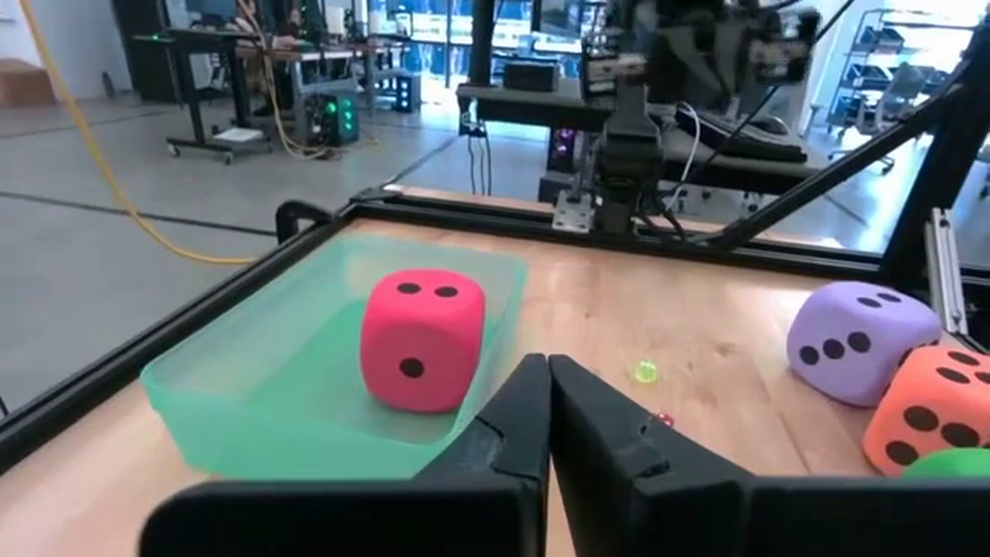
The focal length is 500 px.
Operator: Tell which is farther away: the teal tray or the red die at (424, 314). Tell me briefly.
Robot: The red die is further away.
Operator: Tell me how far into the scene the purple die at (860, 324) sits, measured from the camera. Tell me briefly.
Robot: Around 38.2 centimetres.
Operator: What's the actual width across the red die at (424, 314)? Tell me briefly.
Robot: Close to 8.0 centimetres.
